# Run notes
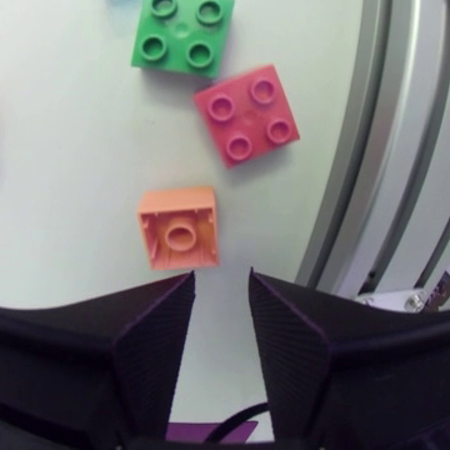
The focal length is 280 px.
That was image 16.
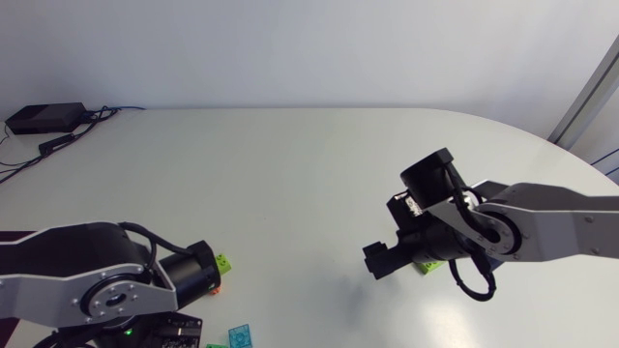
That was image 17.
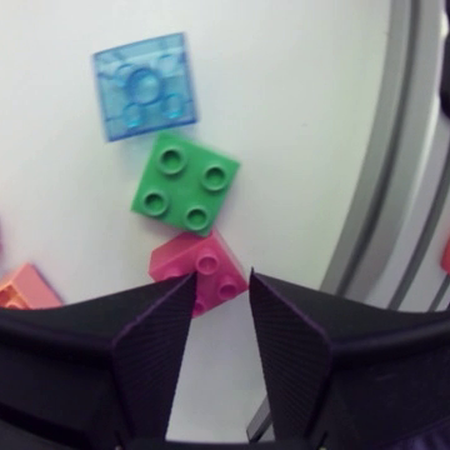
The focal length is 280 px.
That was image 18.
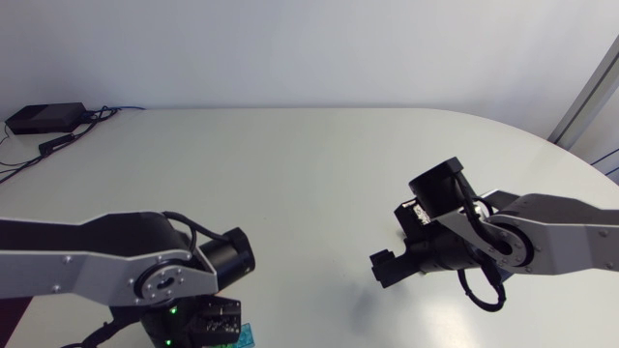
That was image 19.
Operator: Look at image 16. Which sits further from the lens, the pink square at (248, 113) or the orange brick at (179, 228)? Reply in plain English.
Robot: The orange brick is deeper.
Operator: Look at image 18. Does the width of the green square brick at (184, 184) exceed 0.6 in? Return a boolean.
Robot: True
